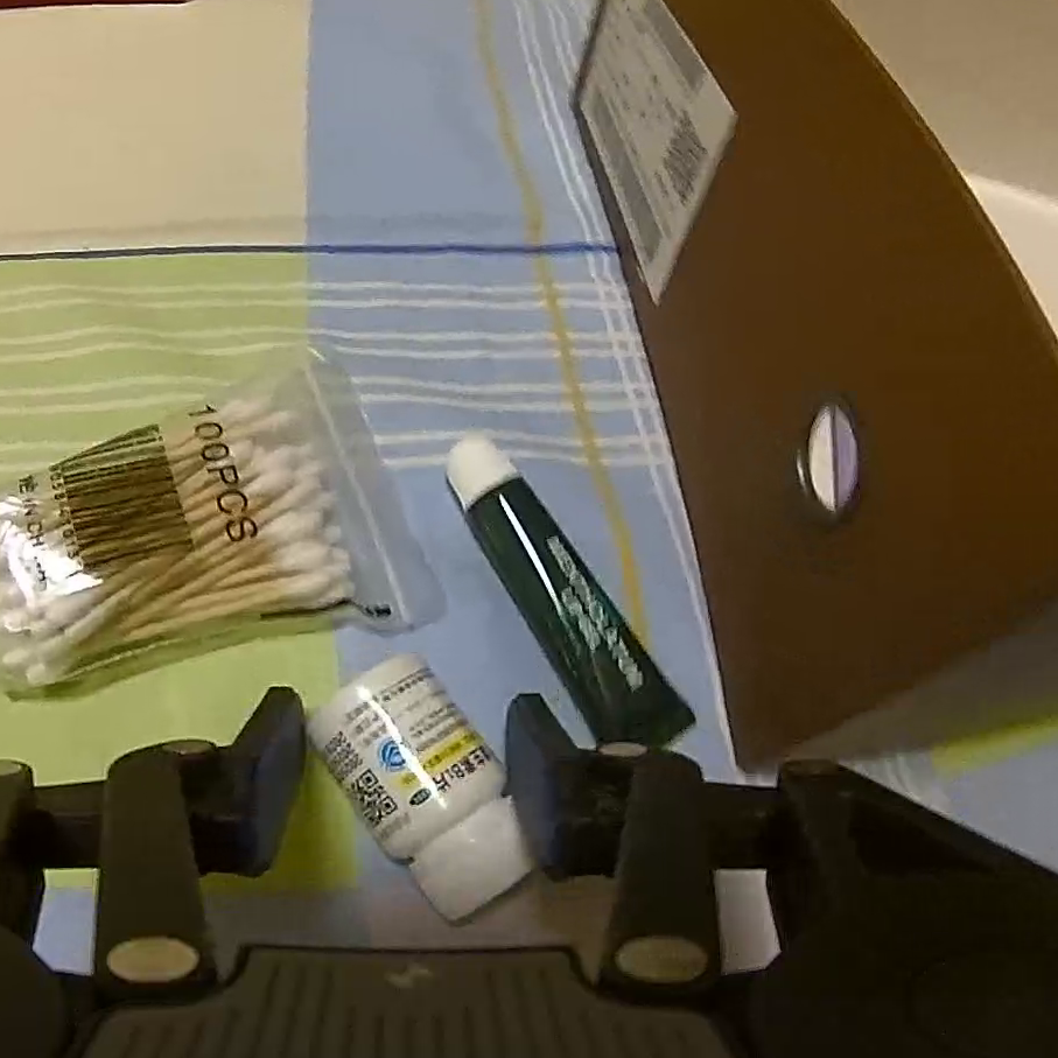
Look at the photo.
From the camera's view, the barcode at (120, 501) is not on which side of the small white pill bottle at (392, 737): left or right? Right
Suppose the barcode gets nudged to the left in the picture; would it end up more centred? No
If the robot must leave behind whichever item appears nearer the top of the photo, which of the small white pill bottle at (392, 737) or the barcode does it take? The small white pill bottle
